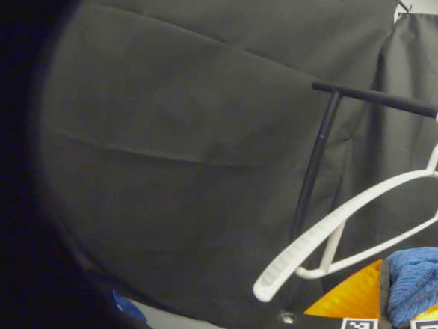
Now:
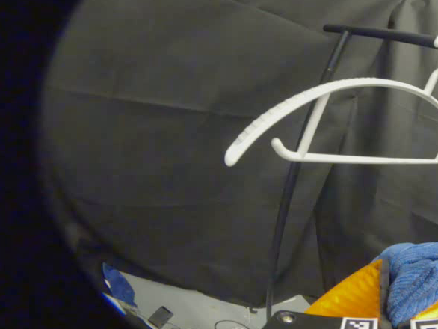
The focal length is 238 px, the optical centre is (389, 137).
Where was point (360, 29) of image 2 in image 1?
[352, 91]
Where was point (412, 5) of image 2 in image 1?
[401, 38]
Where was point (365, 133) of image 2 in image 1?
[362, 174]
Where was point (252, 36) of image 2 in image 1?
[240, 81]
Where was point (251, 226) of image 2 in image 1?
[254, 268]
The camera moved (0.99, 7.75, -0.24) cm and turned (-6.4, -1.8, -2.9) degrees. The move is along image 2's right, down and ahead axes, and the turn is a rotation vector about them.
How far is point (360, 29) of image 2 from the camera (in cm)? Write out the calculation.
Match in image 1: (352, 91)
Lens distortion: too large to triangulate
Depth ≈ 32.5 cm
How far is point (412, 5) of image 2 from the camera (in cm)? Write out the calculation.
Match in image 1: (401, 38)
Lens distortion: too large to triangulate
Depth ≈ 104.4 cm
